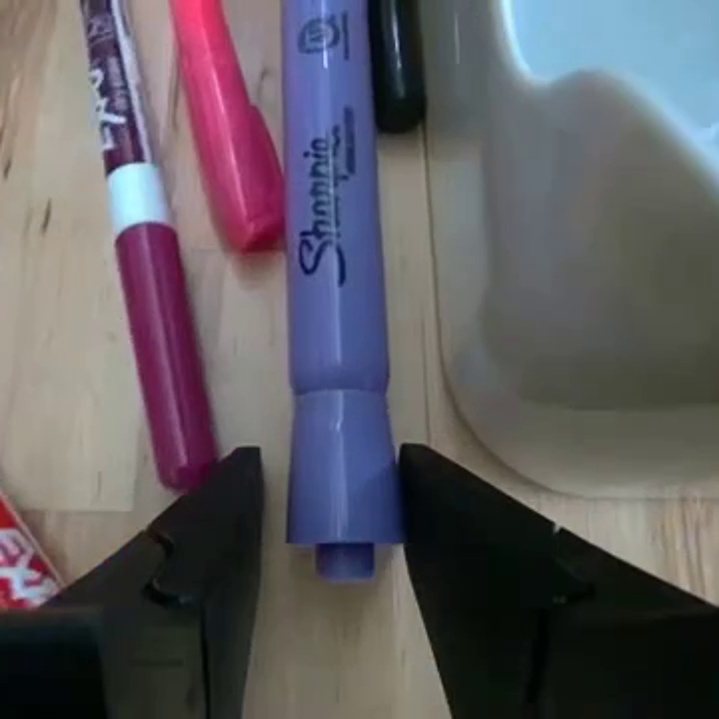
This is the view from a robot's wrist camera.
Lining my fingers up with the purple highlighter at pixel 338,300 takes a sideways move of 0.1 cm left.
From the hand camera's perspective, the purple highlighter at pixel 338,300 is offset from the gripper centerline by 2.9 cm up.
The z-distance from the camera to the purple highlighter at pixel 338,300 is 10.3 cm.
